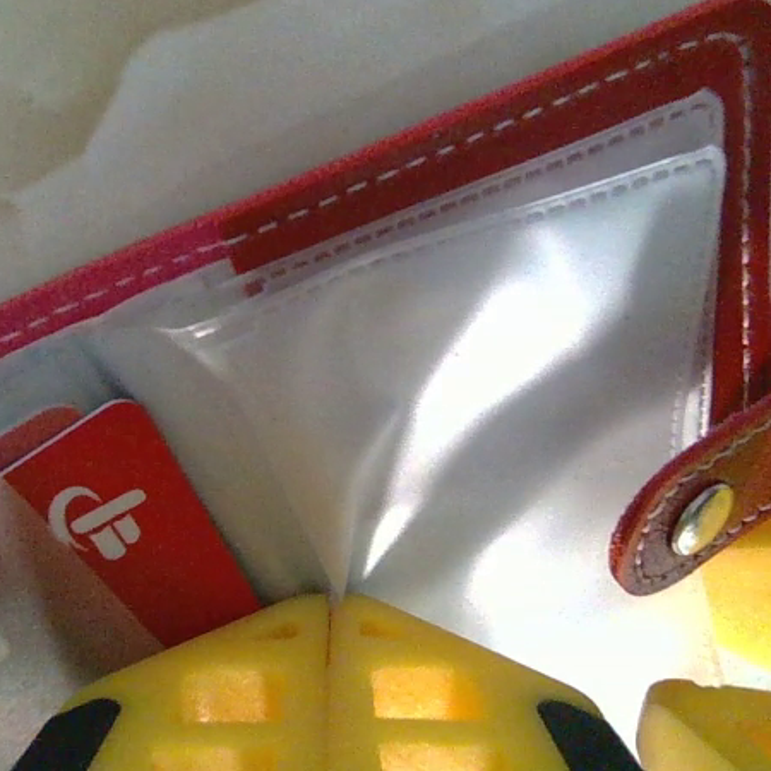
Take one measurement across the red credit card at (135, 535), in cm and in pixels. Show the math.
Physical size ≈ 1.4 cm
Opposite edges: (90, 566), (196, 496)
Size in pixels = √((196 − 90)² + (566 − 496)²) = 127 px
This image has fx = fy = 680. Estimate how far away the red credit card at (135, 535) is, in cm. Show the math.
Distance from the camera = focal length × physical size / size in pixels = 680 × 1.4 / 127 = 7.5 cm
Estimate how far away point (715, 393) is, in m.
0.093
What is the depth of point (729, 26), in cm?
6.9
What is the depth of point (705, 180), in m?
0.076
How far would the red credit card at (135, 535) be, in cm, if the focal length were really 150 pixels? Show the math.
Distance from the camera = focal length × physical size / size in pixels = 150 × 1.4 / 127 = 1.7 cm
